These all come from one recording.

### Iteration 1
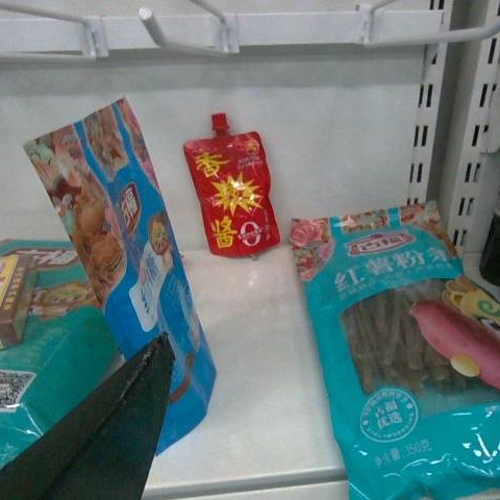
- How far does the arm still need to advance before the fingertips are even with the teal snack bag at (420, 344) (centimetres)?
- 18.2 cm

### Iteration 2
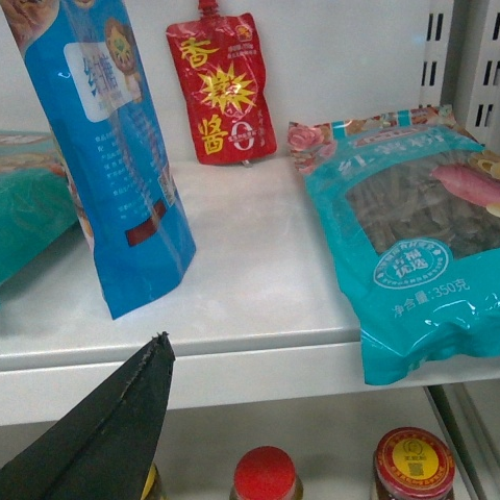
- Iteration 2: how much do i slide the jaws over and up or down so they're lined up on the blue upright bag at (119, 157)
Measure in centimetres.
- 10.2 cm left, 0.8 cm up
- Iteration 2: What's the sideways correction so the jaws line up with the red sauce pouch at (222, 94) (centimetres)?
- 9.4 cm left
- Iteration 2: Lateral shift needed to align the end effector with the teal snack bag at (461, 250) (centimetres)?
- 7.9 cm right
